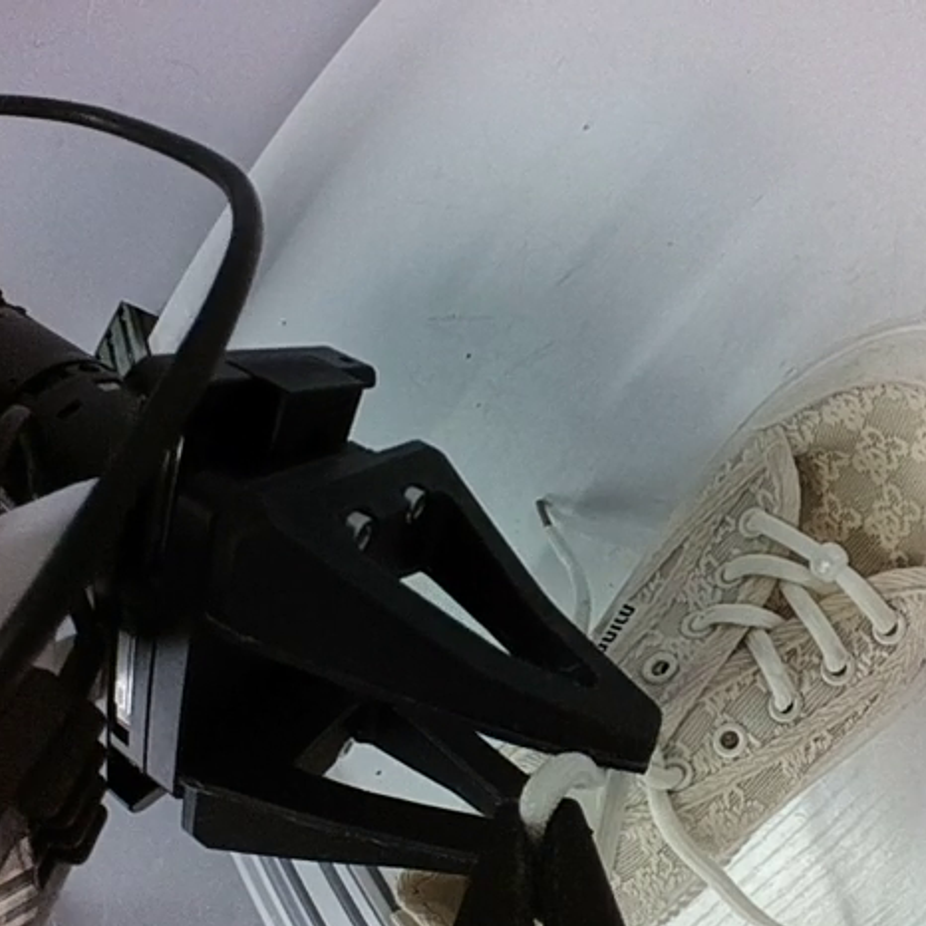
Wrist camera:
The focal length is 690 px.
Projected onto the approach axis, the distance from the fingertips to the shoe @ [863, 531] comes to 8.7 centimetres.
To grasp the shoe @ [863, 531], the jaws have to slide right.
